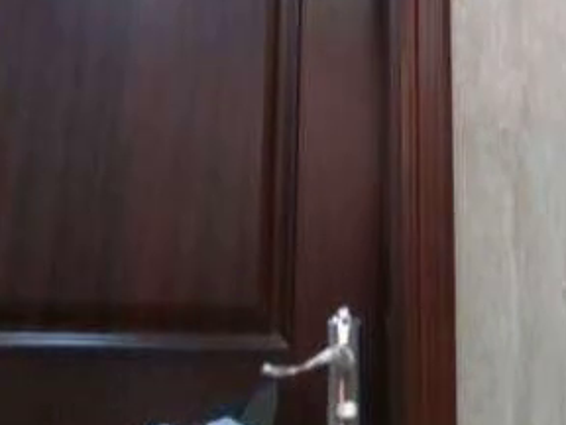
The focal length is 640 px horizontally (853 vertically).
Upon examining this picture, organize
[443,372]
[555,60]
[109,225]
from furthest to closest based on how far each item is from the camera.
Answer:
[109,225], [555,60], [443,372]

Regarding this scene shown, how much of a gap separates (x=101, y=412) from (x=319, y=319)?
278 millimetres

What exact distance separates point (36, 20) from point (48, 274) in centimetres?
26.0

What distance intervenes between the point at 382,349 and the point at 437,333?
102mm

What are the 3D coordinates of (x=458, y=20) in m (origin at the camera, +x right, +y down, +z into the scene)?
(0.227, -0.186, 0.796)

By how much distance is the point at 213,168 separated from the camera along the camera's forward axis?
2.902 feet

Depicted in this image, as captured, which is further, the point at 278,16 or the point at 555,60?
the point at 278,16

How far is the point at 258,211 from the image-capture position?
87.2cm

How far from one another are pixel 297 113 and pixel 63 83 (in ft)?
1.015

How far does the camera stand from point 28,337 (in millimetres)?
856

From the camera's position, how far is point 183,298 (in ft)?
2.820

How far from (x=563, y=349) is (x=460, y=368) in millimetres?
129

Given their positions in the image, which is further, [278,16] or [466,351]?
[278,16]

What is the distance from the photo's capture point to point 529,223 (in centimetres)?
75.4

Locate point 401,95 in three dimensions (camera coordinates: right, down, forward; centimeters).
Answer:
(15.0, -10.9, 78.1)

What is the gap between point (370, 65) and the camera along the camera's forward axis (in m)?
0.892

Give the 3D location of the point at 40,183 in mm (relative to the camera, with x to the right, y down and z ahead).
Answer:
(-303, -29, 892)

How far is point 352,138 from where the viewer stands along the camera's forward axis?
879mm

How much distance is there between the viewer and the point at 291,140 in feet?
2.902

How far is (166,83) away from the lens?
0.907 m

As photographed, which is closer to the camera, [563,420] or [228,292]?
[563,420]

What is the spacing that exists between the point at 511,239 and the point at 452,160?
0.104 metres

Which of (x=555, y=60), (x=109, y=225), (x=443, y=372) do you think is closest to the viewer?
(x=443, y=372)
